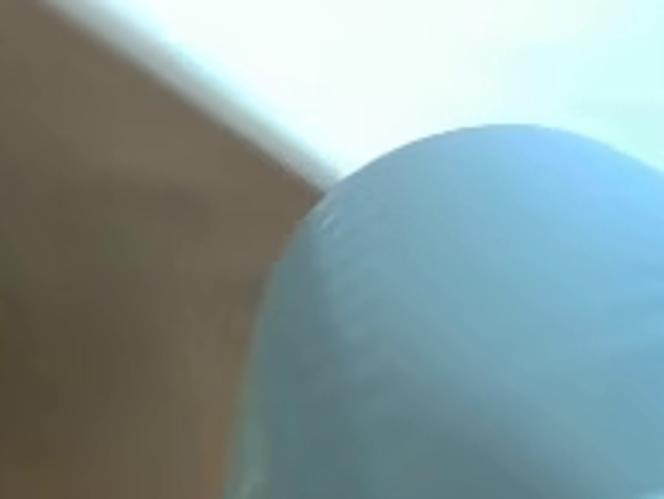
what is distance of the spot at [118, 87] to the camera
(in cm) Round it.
about 64 centimeters
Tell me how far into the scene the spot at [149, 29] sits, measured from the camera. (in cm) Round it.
about 66 centimeters
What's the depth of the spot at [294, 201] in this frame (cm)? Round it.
about 68 centimeters
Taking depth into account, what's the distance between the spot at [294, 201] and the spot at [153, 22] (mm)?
about 137 millimeters
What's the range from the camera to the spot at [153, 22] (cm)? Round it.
about 66 centimeters
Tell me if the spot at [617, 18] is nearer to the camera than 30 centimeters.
no
